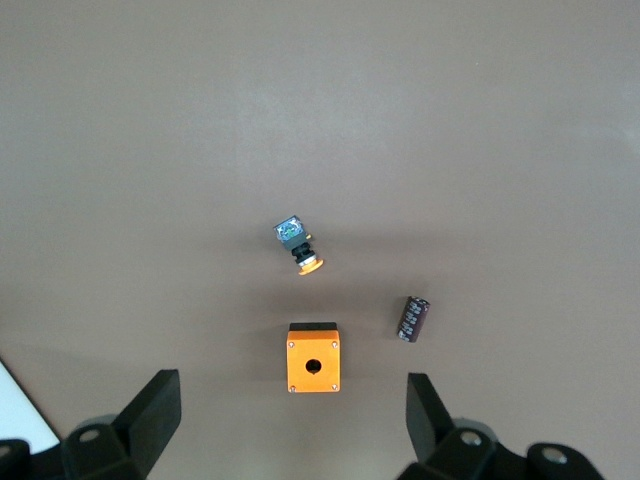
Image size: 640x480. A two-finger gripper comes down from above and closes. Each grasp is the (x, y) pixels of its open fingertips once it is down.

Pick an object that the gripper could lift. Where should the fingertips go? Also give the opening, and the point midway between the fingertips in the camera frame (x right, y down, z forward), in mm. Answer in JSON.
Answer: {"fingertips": [[283, 253], [317, 232]], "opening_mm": 57, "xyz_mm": [-32, 2, 552]}

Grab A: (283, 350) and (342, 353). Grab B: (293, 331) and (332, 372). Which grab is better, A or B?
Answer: A

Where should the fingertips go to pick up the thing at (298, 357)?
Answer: [[282, 356], [344, 355]]

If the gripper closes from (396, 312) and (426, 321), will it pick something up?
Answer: Yes

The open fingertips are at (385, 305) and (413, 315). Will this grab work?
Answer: No

